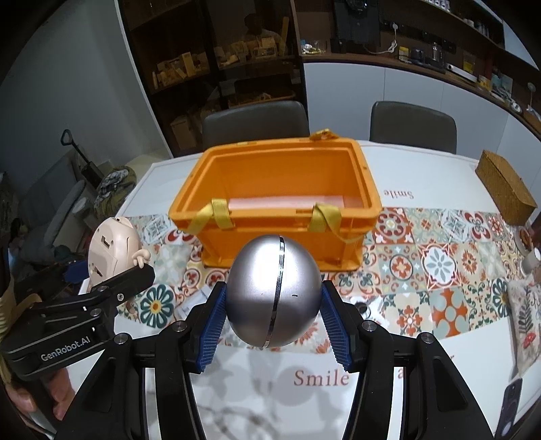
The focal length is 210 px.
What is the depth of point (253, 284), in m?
0.097
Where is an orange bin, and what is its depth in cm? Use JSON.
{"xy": [243, 191], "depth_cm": 45.0}
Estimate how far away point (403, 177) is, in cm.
46.5
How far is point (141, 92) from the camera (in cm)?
104.3
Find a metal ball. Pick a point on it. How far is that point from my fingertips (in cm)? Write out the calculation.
Where the fingertips would meet: pixel (275, 290), depth ≈ 12.9 cm
Metal ball: pixel (273, 295), depth ≈ 9.4 cm
Forward = object depth - fingertip depth = 9.4 - 12.9 = -3.5 cm
Right of the fingertips ≈ -0.1 cm
Down from the fingertips ≈ -0.7 cm
Total distance = sqrt(forward^2 + right^2 + down^2) = sqrt((-3.5)^2 + (-0.1)^2 + (-0.7)^2) = 3.6 cm
